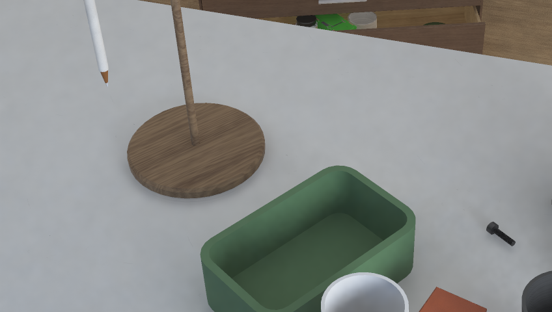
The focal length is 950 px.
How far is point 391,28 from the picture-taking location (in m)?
2.62

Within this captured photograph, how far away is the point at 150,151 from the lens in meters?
1.01

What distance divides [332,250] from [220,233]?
119 millimetres

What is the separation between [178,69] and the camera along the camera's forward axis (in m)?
1.15

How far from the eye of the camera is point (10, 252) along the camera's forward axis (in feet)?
3.06

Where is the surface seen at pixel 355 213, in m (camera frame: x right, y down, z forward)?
(0.078, 0.057, 0.930)

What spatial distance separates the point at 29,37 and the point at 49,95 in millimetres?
136

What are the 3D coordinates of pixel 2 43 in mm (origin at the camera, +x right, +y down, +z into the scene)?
(-351, -144, 1215)

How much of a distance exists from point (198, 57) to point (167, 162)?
213 mm

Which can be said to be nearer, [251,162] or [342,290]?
[342,290]

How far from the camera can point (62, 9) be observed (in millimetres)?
1271

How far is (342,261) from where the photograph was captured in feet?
2.93

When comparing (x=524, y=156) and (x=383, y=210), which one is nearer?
(x=383, y=210)

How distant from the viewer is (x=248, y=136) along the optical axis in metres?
1.02

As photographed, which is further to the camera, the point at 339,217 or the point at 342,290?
the point at 339,217

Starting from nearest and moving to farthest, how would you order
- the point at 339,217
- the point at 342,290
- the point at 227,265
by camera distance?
the point at 342,290 → the point at 227,265 → the point at 339,217

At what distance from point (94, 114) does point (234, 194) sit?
0.22 m

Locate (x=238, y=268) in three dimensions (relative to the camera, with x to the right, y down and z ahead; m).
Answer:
(-0.035, 0.106, 0.886)

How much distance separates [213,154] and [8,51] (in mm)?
361

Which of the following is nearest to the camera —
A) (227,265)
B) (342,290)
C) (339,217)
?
(342,290)

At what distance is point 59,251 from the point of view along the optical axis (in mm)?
929

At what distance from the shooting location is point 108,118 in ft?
3.56

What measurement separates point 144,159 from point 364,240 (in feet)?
0.83
